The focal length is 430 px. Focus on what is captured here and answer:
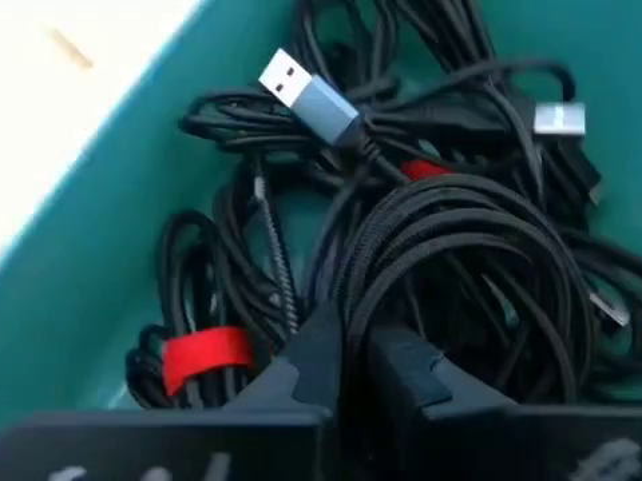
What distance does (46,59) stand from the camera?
23.8cm

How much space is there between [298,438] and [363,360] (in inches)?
2.30

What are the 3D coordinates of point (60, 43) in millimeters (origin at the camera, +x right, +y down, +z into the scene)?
(-149, -113, 242)

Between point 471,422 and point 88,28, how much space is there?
28.7 cm

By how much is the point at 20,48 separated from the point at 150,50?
0.076m

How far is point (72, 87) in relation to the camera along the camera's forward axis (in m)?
0.232

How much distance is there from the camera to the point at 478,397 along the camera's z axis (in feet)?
0.204

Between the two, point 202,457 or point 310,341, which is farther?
point 310,341

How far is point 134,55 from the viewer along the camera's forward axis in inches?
9.41

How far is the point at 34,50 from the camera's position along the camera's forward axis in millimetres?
241

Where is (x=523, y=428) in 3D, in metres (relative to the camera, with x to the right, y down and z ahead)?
(0.018, 0.017, 0.039)

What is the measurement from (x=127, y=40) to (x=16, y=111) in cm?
7.1

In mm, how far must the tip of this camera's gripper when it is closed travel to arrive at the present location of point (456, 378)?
44

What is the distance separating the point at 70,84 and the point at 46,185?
61 millimetres

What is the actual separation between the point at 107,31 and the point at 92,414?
0.271m

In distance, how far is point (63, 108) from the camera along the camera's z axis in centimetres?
22.7

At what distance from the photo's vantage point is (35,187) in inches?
8.33

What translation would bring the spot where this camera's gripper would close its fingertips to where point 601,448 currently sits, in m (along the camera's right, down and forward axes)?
(0.016, -0.002, -0.073)

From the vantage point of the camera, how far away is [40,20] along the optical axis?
9.76 inches

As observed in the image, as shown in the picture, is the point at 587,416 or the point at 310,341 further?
the point at 310,341

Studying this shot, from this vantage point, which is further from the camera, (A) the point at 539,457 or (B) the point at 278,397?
(B) the point at 278,397

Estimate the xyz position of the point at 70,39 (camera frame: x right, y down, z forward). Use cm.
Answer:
(-14.4, -11.6, 24.3)

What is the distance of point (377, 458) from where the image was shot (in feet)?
0.278
